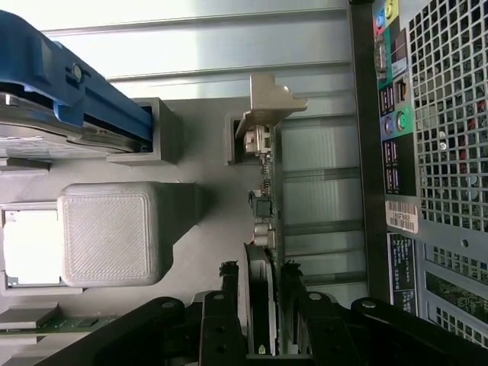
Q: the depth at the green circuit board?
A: About 20.7 cm.
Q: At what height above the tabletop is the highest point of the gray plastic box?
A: It reaches 14.3 cm.
